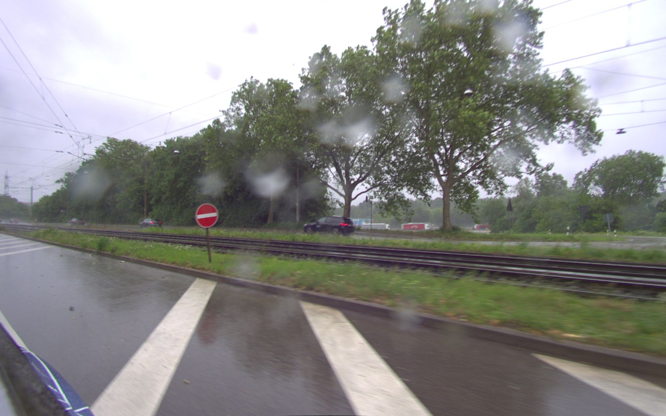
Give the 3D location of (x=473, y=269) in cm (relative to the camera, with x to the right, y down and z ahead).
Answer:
(348, 145, 828)

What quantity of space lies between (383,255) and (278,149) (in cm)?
2247

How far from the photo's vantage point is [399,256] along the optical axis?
37.0 feet

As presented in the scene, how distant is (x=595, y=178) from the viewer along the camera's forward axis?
76183mm

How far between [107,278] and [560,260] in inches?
597

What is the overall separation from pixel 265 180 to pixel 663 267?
38.3 metres

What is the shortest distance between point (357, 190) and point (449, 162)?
1488 centimetres

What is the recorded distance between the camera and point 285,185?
133 feet

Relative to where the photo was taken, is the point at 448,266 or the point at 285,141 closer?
the point at 448,266

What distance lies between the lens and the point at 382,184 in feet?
116

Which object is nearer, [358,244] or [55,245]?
[358,244]

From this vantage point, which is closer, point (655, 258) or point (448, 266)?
point (448, 266)

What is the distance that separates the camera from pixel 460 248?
41.3ft

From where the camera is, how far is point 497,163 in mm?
29708

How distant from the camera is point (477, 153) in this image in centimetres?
3036

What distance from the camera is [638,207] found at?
228ft

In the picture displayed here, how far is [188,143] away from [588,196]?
264ft

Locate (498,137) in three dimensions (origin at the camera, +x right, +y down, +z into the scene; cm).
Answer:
(1330, -529, 2701)

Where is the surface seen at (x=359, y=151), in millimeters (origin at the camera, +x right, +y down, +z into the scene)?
(3427, -5838, 37374)

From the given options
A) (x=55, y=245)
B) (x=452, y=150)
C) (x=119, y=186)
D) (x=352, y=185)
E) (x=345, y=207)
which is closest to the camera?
(x=55, y=245)

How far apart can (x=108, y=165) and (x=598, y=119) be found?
76.7 meters

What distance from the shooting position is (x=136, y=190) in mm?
67520

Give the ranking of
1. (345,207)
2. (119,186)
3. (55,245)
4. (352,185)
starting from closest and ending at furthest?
1. (55,245)
2. (352,185)
3. (345,207)
4. (119,186)
